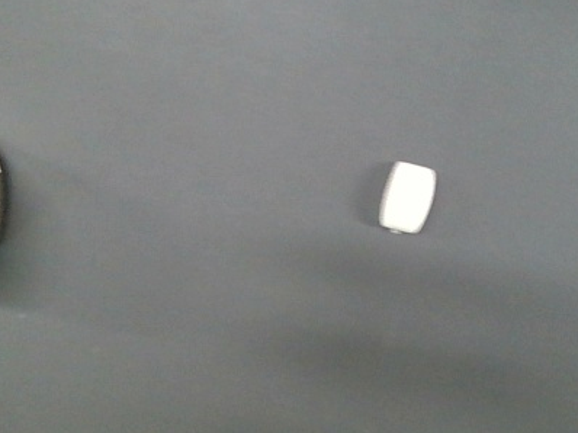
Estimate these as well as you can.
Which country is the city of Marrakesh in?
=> Marrakesh is in Morocco.
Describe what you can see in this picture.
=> A small white object with rounded corners sits on a plain grey surface, with part of something dark at the left edge.
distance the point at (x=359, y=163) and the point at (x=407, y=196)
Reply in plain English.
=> approx 5.5 cm
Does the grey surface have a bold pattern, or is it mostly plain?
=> Mostly plain
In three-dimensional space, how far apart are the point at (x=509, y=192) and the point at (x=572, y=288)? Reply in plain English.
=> The distance is about 12.1 cm.
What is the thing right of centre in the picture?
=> A small white rounded block-like object
